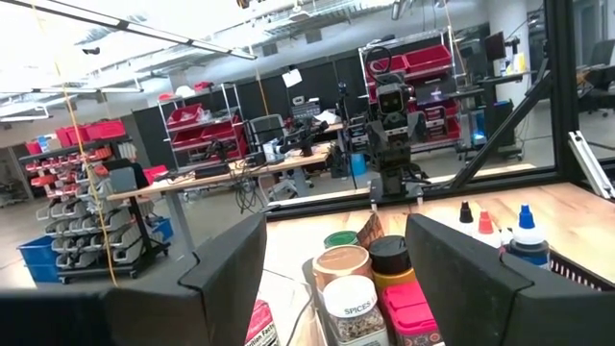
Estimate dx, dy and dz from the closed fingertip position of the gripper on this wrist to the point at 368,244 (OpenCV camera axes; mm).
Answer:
(55, 58, 236)

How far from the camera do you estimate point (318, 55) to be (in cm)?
444.8

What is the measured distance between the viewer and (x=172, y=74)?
4737 millimetres

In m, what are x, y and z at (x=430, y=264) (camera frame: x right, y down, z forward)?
(0.035, 0.026, 0.089)

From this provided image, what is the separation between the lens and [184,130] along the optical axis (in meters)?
4.447

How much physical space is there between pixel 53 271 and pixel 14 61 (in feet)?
8.420

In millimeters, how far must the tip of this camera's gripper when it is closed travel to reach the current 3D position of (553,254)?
358

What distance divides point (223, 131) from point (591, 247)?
13.951 ft

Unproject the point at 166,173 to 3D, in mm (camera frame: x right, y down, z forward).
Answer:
(-1228, -19, 2659)

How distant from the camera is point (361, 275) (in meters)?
0.296

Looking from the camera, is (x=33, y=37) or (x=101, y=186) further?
(x=33, y=37)

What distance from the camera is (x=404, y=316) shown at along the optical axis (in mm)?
259

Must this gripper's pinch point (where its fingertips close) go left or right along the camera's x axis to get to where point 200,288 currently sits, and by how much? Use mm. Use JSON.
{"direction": "left", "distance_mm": 31}

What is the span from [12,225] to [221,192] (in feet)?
9.454

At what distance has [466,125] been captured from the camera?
3.730 metres

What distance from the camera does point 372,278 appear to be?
311 millimetres

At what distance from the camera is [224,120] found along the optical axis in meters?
4.245

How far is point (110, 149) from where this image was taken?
2.636 meters

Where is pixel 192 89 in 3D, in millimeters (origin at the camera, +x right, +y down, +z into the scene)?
(-1698, -1242, 4487)

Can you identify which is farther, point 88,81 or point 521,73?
point 88,81

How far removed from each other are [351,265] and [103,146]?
2943 mm

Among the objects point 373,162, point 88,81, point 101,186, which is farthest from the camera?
point 88,81

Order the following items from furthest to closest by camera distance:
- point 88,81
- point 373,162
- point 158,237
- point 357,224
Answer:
point 88,81 > point 158,237 > point 373,162 > point 357,224

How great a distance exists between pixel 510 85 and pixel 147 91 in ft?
16.122

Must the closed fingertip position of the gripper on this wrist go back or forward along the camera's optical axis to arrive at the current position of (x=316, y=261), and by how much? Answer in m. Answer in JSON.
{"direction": "forward", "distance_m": 0.211}

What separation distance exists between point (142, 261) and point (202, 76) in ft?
9.652

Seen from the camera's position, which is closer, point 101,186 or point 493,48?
point 101,186
